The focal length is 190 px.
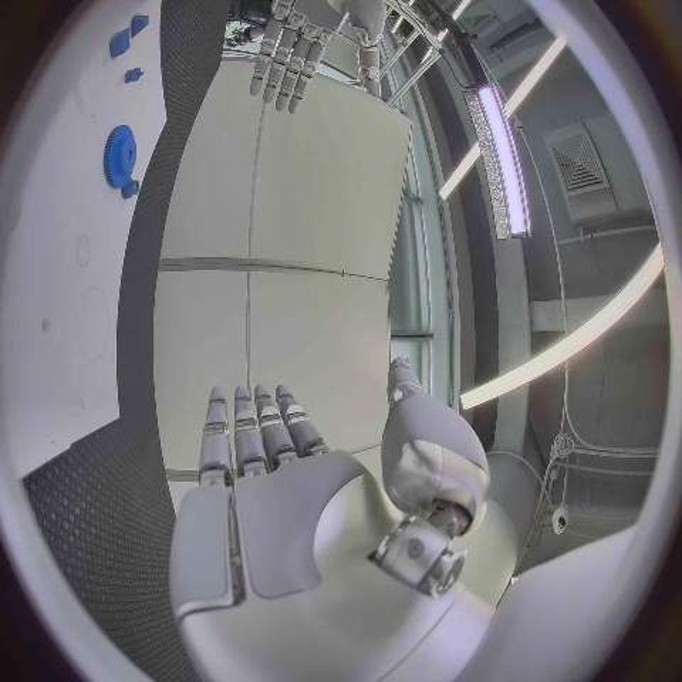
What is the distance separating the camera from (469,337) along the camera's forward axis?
1.652 metres

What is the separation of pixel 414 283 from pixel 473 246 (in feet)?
2.362

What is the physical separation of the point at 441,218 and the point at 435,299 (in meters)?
0.680

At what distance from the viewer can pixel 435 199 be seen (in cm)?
161.0

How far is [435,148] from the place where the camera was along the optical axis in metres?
1.337

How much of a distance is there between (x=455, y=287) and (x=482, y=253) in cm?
41.9

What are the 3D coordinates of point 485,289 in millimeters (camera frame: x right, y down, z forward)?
(1484, -406, 1521)

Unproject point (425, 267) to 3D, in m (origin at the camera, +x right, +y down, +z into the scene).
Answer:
(0.969, -0.621, 1.858)

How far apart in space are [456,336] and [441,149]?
1.477 metres

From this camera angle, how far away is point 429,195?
1.653m

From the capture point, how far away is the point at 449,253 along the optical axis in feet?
5.295

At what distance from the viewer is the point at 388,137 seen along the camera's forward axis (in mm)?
833

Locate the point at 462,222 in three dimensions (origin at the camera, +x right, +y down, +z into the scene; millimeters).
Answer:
(1314, -974, 1571)

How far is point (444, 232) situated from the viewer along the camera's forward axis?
1.624 meters

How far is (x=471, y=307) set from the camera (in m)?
1.642

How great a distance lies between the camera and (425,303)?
185.5 cm
